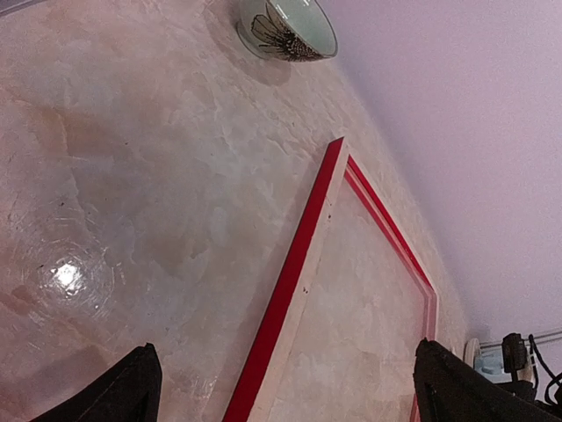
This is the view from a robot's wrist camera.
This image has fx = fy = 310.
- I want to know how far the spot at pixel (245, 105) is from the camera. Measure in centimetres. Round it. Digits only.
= 25
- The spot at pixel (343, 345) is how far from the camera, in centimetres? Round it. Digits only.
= 26
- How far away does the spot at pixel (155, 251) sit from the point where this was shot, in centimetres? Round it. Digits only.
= 16
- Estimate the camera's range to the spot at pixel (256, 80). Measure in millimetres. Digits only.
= 275
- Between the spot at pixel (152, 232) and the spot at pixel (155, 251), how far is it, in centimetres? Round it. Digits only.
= 1
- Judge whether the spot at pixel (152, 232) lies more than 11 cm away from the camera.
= yes
